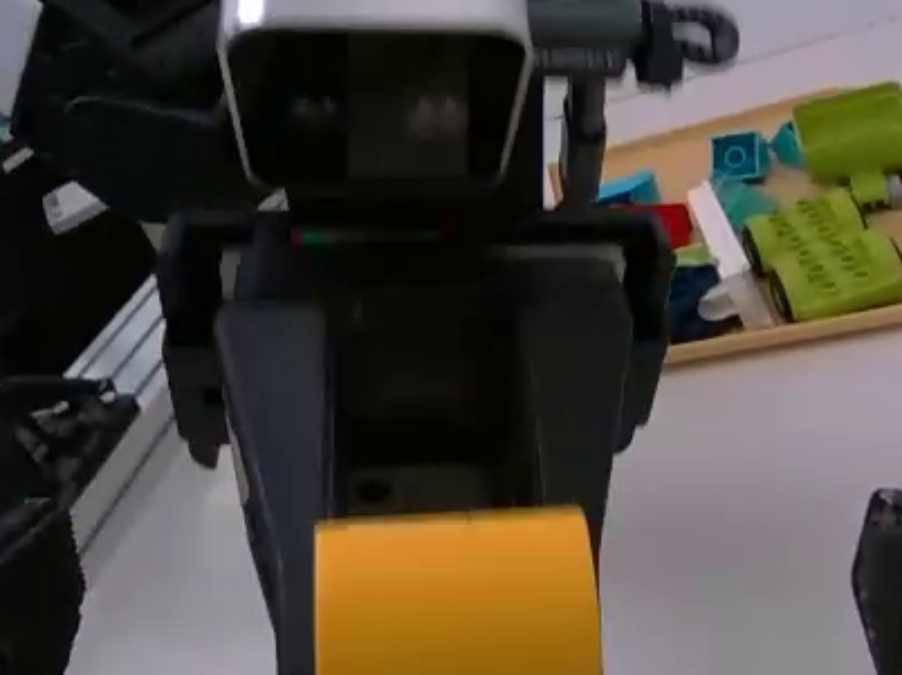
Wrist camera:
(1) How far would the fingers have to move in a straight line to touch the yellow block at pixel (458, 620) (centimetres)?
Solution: 0.8 centimetres
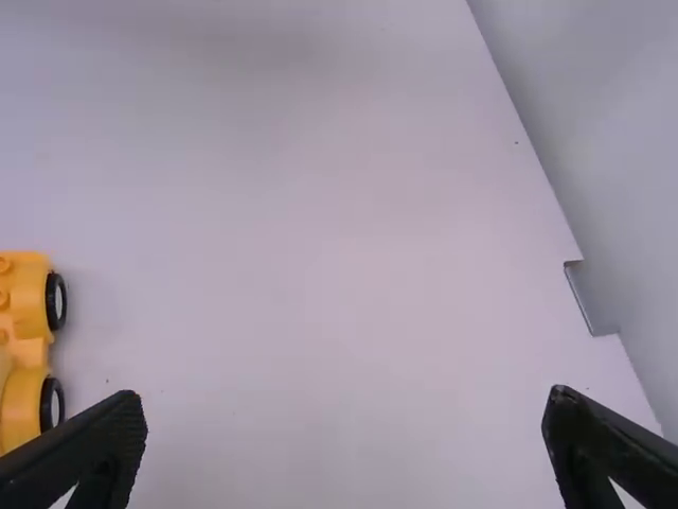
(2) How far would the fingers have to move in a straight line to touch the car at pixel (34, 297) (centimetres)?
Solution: 15.7 centimetres
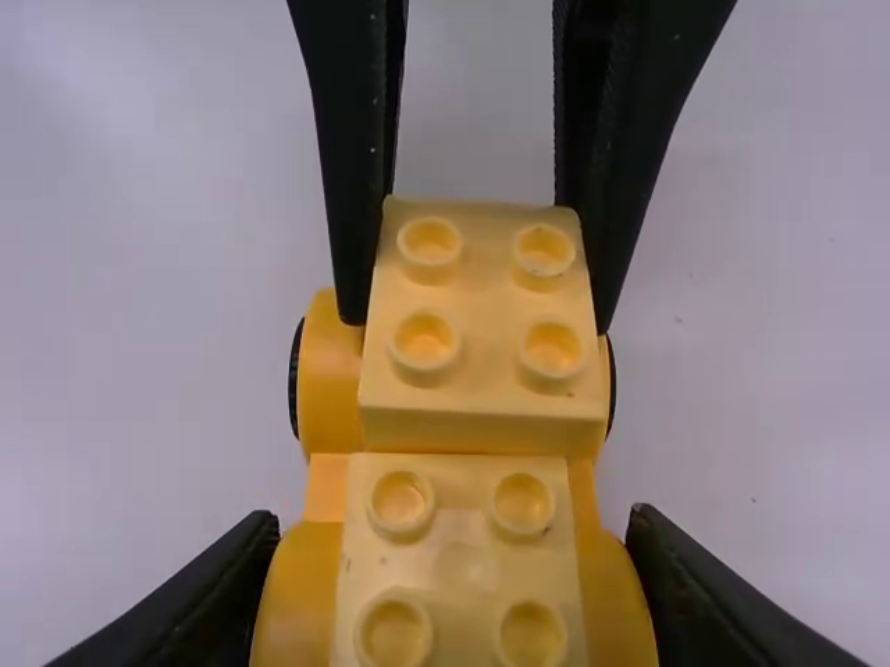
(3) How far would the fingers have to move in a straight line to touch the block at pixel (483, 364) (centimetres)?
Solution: 3.8 centimetres
